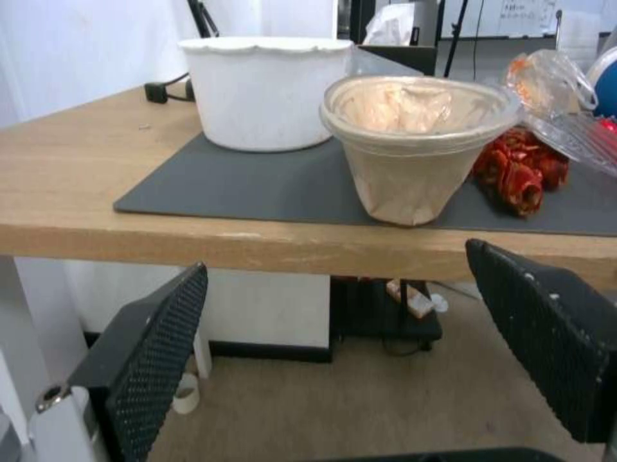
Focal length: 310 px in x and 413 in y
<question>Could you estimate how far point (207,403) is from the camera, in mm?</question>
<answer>1027</answer>
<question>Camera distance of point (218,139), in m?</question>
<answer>0.384</answer>
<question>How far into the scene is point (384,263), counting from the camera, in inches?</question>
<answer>9.3</answer>
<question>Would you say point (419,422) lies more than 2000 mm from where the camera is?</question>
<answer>No.</answer>
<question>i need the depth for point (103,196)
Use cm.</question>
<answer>30.2</answer>
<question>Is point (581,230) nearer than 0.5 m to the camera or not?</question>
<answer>Yes.</answer>
